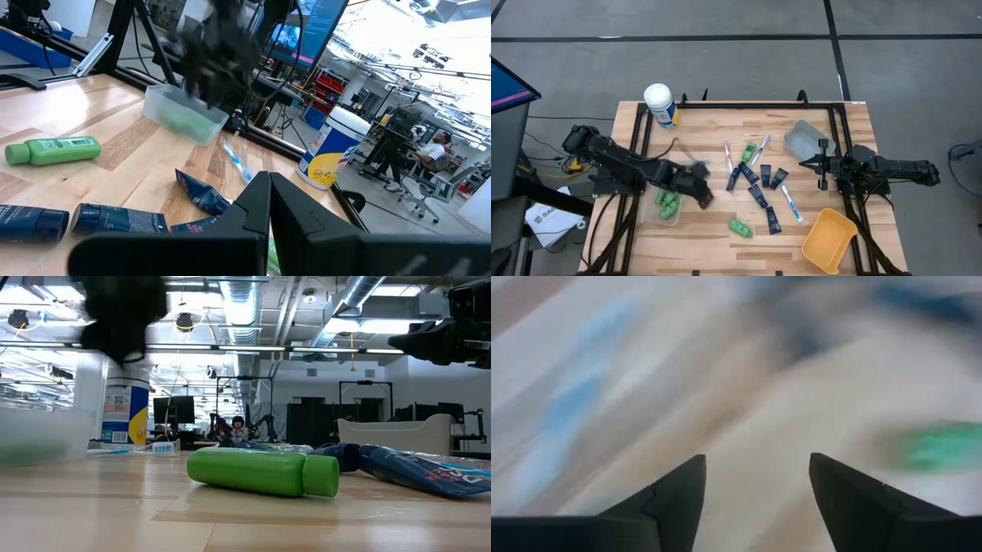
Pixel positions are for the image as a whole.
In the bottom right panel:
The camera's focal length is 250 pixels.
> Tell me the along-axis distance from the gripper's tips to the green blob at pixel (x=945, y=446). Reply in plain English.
The remaining forward travel before the fingers are even with the green blob at pixel (x=945, y=446) is 159 mm.
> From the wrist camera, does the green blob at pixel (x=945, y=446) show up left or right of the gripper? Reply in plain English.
The lateral correction needed for the green blob at pixel (x=945, y=446) is to the right.
